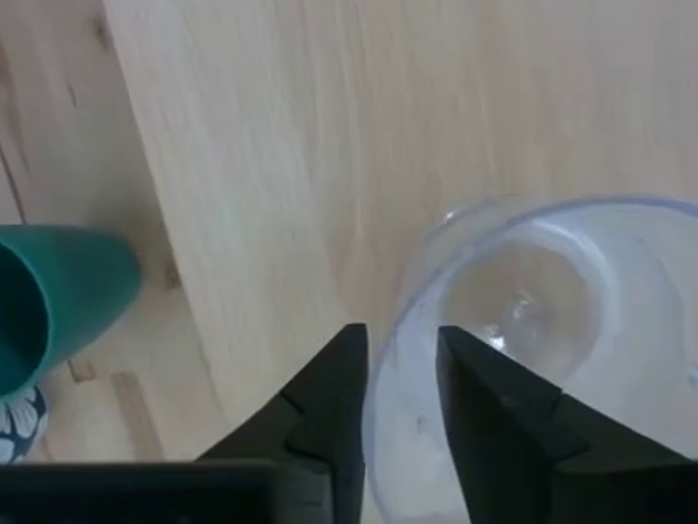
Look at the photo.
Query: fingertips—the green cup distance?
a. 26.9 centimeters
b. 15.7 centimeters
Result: a
